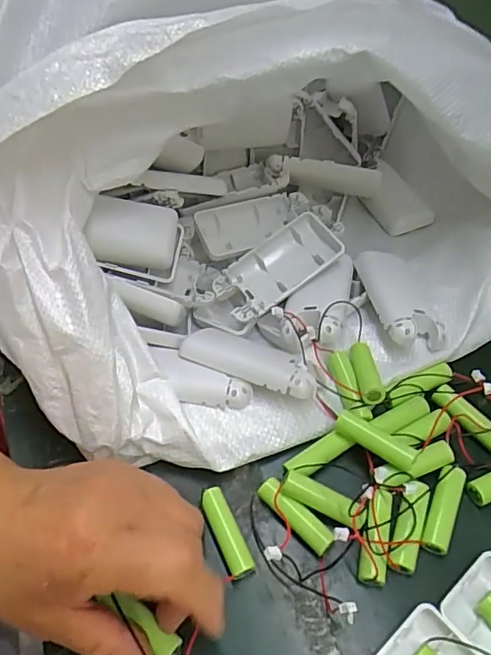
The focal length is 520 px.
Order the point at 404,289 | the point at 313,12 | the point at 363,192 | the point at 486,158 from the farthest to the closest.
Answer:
the point at 363,192, the point at 404,289, the point at 486,158, the point at 313,12

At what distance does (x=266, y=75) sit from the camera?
291 millimetres

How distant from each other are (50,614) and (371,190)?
0.384 meters

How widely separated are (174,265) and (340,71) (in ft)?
0.554

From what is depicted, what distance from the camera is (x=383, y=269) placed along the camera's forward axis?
40.8 centimetres

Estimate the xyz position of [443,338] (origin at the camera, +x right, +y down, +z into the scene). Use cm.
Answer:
(13.4, 0.7, 35.1)

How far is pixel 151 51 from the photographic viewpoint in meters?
0.259

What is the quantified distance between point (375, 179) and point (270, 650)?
1.151ft

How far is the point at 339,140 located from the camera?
0.461 meters

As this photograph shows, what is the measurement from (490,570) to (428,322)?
0.505 feet

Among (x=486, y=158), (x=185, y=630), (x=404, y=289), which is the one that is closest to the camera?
(x=185, y=630)

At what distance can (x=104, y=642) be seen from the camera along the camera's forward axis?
23.5 centimetres

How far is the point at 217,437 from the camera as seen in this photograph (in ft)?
1.047

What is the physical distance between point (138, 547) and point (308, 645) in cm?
11.6

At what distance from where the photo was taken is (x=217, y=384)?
1.082ft

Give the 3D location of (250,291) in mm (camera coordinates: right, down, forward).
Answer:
(4, -27, 388)

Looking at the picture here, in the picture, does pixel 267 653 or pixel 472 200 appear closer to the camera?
pixel 267 653

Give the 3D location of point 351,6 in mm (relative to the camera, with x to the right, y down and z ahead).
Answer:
(60, -183, 295)

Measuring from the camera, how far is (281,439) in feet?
1.066

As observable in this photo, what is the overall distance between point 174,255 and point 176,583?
232mm

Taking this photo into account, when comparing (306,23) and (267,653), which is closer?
(267,653)

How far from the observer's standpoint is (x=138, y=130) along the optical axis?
1.032 ft

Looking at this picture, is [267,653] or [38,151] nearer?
[267,653]
